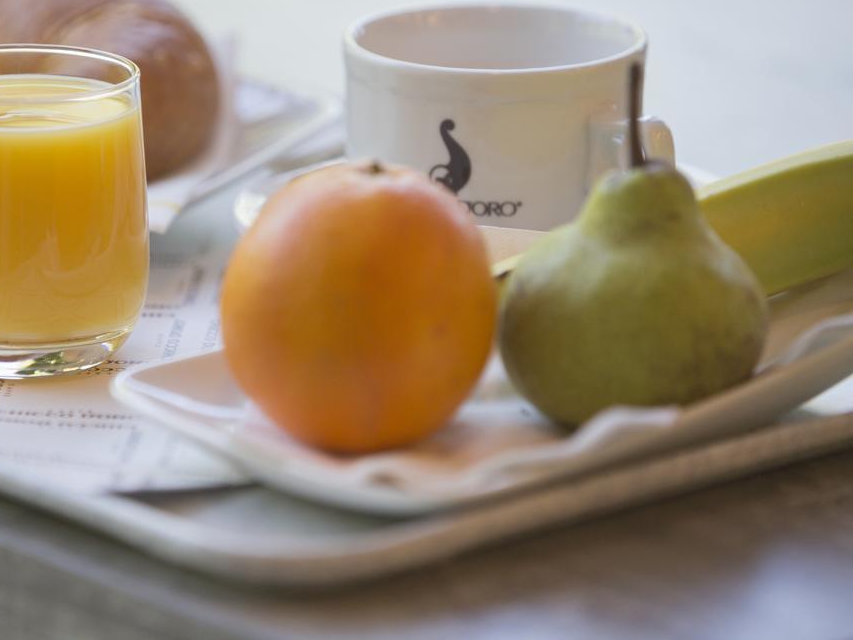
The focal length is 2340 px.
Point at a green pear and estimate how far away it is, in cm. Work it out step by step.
Position in the image: (629, 303)
Edges: (506, 370), (732, 250)
Apparent span = √((732 - 506)² + (370 - 250)²) = 256 px
True span ≈ 6.4 cm
Depth = focal length × true span / apparent span = 2340 × 6.4 / 256 = 58.5 cm
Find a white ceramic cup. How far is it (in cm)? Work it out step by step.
Position in the image: (499, 102)
Edges: (348, 79), (670, 133)
Apparent span = √((670 - 348)² + (133 - 79)²) = 326 px
True span ≈ 9.8 cm
Depth = focal length × true span / apparent span = 2340 × 9.8 / 326 = 70.3 cm
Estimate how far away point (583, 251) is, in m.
0.588
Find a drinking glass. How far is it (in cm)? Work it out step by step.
Position in the image: (24, 209)
Edges: (24, 45), (24, 378)
Apparent span = 378 - 45 = 333 px
True span ≈ 9.3 cm
Depth = focal length × true span / apparent span = 2340 × 9.3 / 333 = 65.4 cm
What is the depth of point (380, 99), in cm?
71.2
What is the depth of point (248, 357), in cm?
58.8
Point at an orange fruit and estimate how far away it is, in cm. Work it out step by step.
Position in the image: (359, 308)
Edges: (328, 449), (390, 168)
Apparent span = √((390 - 328)² + (449 - 168)²) = 288 px
True span ≈ 7.1 cm
Depth = focal length × true span / apparent span = 2340 × 7.1 / 288 = 57.7 cm
